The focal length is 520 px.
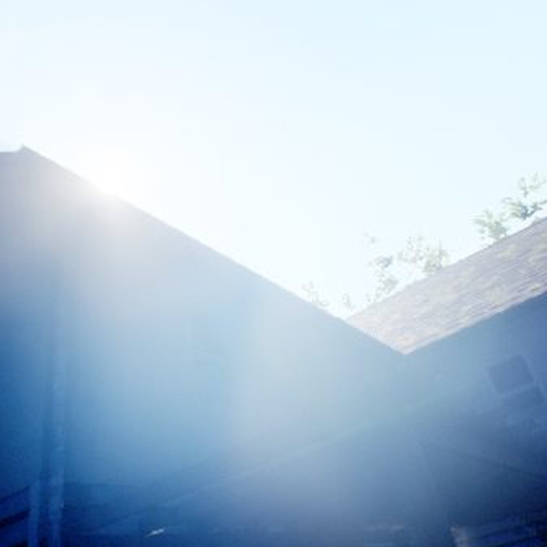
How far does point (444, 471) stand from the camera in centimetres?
598

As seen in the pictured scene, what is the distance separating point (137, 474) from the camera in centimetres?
544

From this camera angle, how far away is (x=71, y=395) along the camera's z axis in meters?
5.21

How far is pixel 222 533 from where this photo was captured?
19.8 feet

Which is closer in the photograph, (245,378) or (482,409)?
(245,378)

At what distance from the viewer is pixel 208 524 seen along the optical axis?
567cm

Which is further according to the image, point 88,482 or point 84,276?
point 84,276

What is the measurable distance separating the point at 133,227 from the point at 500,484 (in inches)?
233

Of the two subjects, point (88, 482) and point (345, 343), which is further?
point (345, 343)

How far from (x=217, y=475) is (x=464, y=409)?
5.95ft

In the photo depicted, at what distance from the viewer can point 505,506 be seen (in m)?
9.76

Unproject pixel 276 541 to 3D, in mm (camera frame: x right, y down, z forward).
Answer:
(28, 3305, 6627)

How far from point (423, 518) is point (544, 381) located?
33.4 feet

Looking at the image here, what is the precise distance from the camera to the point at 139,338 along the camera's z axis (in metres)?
6.39

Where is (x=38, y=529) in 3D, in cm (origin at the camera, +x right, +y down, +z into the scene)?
(-194, 210, 434)

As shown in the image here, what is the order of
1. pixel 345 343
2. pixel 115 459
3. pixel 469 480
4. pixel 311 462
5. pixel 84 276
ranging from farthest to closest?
pixel 345 343 > pixel 469 480 > pixel 84 276 > pixel 115 459 > pixel 311 462

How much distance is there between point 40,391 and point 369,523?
527 cm

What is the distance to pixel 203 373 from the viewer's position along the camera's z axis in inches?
425

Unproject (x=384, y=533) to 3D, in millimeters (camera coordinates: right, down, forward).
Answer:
(1822, 4289, 8918)

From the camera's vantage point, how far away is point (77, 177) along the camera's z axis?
20.2 feet

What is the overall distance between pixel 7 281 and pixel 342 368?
6.74 metres

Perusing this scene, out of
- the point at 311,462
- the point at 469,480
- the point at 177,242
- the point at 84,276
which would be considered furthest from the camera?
the point at 177,242

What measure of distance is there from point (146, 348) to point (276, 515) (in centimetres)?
246
